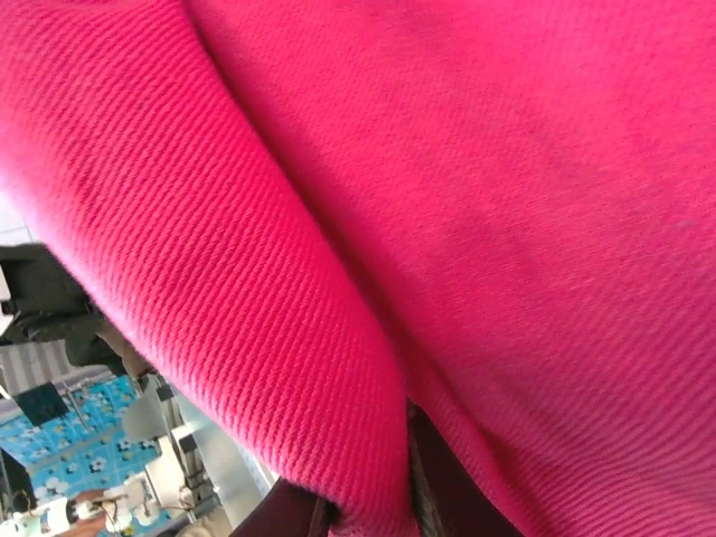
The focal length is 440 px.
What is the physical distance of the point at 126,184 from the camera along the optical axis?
0.251ft

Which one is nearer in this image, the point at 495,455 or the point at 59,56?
the point at 59,56

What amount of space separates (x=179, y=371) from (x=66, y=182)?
39 mm

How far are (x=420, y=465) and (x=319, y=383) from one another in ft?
0.068

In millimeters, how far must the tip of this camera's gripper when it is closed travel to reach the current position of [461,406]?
23

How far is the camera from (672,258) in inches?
2.60

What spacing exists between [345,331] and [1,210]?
0.786 meters

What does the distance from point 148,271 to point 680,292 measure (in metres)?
0.086

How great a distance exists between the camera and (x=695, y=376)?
0.069m

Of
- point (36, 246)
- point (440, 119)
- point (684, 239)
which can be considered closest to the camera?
point (684, 239)

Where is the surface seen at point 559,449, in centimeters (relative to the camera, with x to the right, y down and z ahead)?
(4.1, 3.7, 9.0)

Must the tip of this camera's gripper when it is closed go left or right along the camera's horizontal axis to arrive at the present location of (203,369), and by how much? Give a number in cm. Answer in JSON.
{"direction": "left", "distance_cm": 2.9}

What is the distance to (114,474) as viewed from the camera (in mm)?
3055

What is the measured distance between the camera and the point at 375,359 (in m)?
0.083

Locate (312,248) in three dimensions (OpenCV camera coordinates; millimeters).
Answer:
(-10, -4, 85)

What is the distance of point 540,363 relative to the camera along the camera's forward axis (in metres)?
0.085

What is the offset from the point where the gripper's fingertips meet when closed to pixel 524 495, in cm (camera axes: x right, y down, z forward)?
(3.5, 1.6, 0.4)

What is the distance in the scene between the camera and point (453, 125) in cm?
8.4

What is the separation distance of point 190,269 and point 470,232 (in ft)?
0.172

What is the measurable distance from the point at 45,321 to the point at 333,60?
40.7 cm

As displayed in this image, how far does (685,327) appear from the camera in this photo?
6.8 centimetres

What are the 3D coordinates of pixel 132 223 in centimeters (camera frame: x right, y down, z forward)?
(-4.0, -0.8, 7.5)

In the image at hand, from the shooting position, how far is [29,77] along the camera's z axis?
7.7 cm

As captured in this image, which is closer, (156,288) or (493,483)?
(156,288)

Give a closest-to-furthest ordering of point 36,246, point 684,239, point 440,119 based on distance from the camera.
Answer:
point 684,239
point 440,119
point 36,246

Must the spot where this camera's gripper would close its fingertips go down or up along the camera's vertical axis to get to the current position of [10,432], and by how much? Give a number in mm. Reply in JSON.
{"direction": "down", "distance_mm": 953}

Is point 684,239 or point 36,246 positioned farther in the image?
point 36,246
